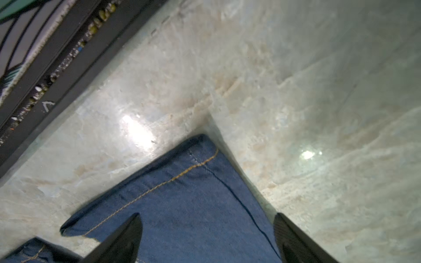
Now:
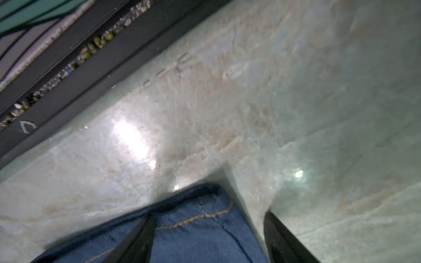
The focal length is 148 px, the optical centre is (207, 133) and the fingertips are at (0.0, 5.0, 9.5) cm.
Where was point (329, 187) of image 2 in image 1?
[328, 122]
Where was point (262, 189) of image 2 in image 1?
[265, 130]
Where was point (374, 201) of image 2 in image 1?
[372, 132]
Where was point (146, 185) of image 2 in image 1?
[161, 137]
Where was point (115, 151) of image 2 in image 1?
[131, 105]
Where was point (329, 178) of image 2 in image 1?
[327, 113]
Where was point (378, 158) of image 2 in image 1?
[373, 86]
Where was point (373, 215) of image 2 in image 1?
[372, 148]
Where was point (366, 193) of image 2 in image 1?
[363, 125]
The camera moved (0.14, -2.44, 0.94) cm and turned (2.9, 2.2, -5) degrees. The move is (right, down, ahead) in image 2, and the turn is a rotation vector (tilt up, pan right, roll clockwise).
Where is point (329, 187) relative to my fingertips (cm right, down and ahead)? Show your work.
Match in image 1: (328, 122)
Lens distortion: small
Without the rotation = (328, 122) rotated by (-2.9, -2.2, 5) degrees = (319, 140)
Disparity in y = 140 - 187 = -47 px
Pixels from centre = 140 - 133 = 7 px
Depth = (focal length · move down - pixels from centre · move ahead) / disparity = (148 · (-2.44) - 7 · 0.94) / (-47) = (-361.12 - 6.58) / (-47) = -367.7 / (-47) = 7.8 cm
Right of the camera ≈ 6.5 cm
Down from the camera ≈ 2.7 cm
From the fingertips = (right, down, depth) - fingertips = (6.5, 2.7, 7.8) - (0.0, 5.0, 9.5) = (6.5, -2.3, -1.7) cm
Between the fingers? no
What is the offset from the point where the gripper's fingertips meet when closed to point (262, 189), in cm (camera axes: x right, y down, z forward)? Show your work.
Match in image 1: (265, 130)
Lens distortion: small, but non-square pixels can throw off triangulation
Estimated depth ≈ 8.3 cm
Right of the camera ≈ 3.0 cm
Down from the camera ≈ 2.9 cm
From the fingertips = (right, down, depth) - fingertips = (3.0, 2.9, 8.3) - (0.0, 5.0, 9.5) = (3.0, -2.1, -1.2) cm
Between the fingers? no
